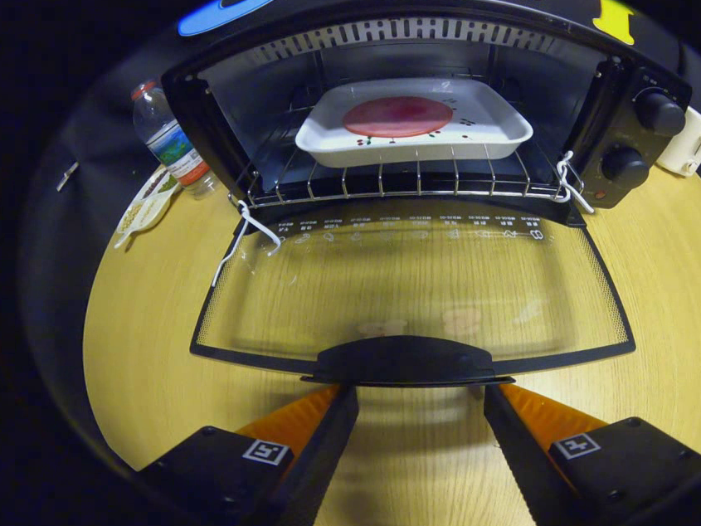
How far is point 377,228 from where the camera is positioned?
0.194 metres

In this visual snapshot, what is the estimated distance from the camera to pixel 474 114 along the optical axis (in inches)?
6.30

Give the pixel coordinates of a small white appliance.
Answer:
(688, 142)

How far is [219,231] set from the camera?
235 millimetres

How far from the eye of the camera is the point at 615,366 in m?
0.102

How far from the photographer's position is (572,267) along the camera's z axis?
14.6cm

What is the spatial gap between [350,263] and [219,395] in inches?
5.80

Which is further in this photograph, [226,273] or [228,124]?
[226,273]

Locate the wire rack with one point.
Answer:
(396,182)

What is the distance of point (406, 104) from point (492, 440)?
276 millimetres

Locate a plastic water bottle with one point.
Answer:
[168, 142]

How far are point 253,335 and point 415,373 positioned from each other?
11.4 centimetres

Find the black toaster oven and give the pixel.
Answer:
(633, 133)

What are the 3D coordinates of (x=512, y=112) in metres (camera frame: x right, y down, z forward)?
(0.100, -0.123, 0.134)

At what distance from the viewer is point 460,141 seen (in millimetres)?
125

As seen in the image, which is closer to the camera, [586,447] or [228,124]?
[586,447]

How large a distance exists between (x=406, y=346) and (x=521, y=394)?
6.5 cm

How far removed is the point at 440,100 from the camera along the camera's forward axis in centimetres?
17.9

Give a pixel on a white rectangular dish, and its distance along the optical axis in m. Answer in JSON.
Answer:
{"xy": [492, 129], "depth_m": 0.146}

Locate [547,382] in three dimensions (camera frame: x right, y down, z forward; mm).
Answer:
(112, 82, 115)

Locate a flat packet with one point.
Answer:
(146, 204)

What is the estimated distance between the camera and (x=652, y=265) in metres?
0.124
